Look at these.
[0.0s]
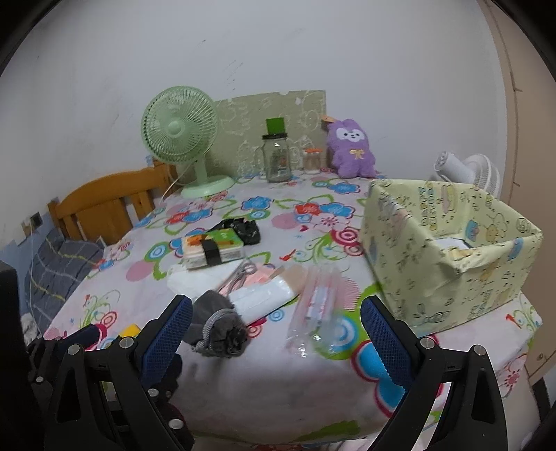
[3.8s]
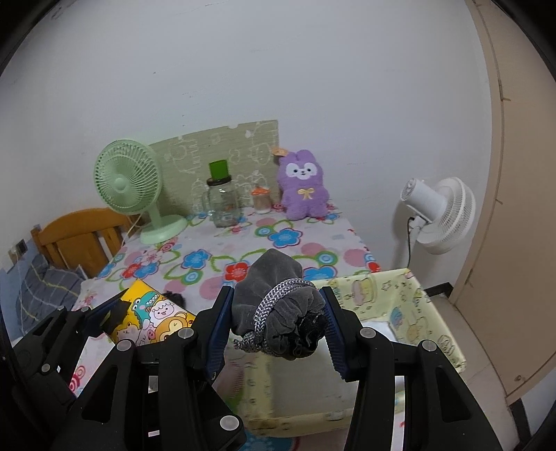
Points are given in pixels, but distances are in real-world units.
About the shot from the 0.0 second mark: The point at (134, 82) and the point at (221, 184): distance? 23.0 inches.
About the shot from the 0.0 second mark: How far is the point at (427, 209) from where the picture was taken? 9.1 inches.
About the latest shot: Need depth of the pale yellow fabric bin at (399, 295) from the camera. 9.4 inches.
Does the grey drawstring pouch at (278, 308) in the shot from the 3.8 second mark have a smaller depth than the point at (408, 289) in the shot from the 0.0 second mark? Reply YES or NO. YES.
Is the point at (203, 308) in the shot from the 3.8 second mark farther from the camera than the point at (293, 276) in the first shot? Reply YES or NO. YES.
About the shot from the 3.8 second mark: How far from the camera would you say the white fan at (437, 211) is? 21.8 inches.
